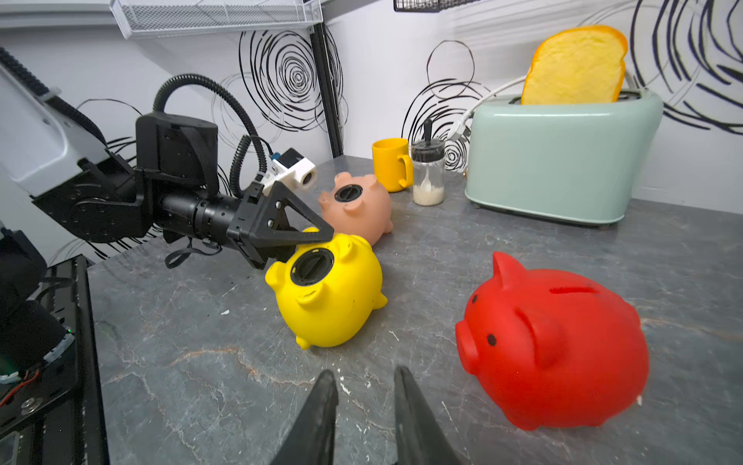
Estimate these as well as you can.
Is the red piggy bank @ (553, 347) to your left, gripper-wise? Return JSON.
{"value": false}
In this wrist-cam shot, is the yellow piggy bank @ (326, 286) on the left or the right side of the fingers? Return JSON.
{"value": "left"}
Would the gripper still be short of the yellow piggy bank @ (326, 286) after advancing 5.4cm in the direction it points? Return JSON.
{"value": true}
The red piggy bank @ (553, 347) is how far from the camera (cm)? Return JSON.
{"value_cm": 15}
